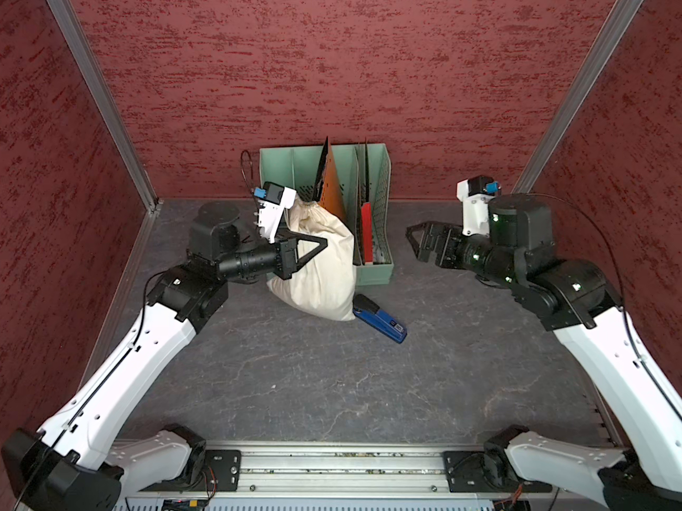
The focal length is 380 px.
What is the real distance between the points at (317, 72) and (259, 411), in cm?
79.9
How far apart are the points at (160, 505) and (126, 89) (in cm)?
94.4
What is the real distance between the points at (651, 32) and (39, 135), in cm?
125.4
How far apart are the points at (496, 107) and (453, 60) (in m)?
0.20
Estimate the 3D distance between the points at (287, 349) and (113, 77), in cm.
79.7
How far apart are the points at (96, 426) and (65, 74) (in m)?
0.79
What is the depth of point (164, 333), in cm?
46.4
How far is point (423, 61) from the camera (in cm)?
91.1
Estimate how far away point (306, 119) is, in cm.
103.6
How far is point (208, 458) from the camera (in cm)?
76.5
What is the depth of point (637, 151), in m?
0.80
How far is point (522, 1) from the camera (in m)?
0.81
